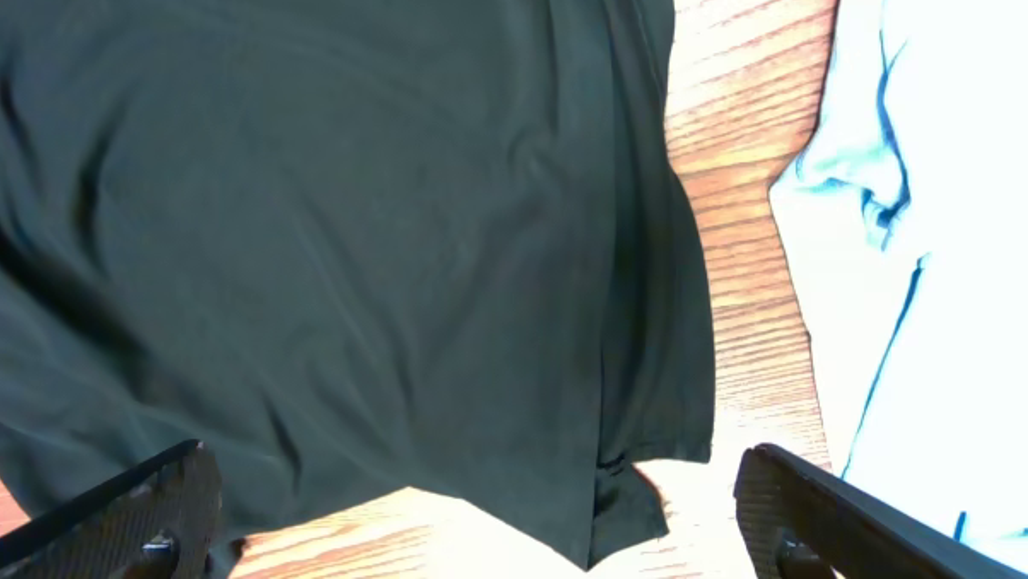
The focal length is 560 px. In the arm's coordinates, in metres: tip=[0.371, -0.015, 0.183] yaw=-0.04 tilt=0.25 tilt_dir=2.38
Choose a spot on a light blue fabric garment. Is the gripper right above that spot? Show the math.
Light blue fabric garment: pixel (900, 193)
Going straight down, the gripper lands at: (551, 242)
Error right in the picture ≈ 0.136 m
Error up in the picture ≈ 0.032 m
Picture right, in the arm's axes = (cos(yaw), sin(yaw)) = (cos(-0.04), sin(-0.04)) = (0.999, -0.040)
Picture up, in the arm's axes = (-sin(yaw), cos(yaw)) = (0.040, 0.999)
Move = error right × picture right + error up × picture up = 0.136 × (0.999, -0.040) + 0.032 × (0.040, 0.999) = (0.137, 0.027) m
Target = tip + move = (0.371, -0.015) + (0.137, 0.027) = (0.508, 0.012) m
Distance to move = √(0.137² + 0.027²) = 0.140 m
Lined up (within 0.02 m)? 0.140 ≥ 0.02, so no
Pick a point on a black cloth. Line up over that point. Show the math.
Black cloth: pixel (320, 251)
Going straight down, the gripper lands at: (551, 242)
Error right in the picture ≈ -0.126 m
Error up in the picture ≈ -0.011 m
Picture right, in the arm's axes = (cos(yaw), sin(yaw)) = (cos(-0.04), sin(-0.04)) = (0.999, -0.040)
Picture up, in the arm's axes = (-sin(yaw), cos(yaw)) = (0.040, 0.999)
Move = error right × picture right + error up × picture up = -0.126 × (0.999, -0.040) + (-0.011) × (0.040, 0.999) = (-0.126, -0.006) m
Target = tip + move = (0.371, -0.015) + (-0.126, -0.006) = (0.245, -0.021) m
Distance to move = √((-0.126)² + (-0.006)²) = 0.126 m
Already lined up (within 0.02 m)? 0.126 ≥ 0.02, so no
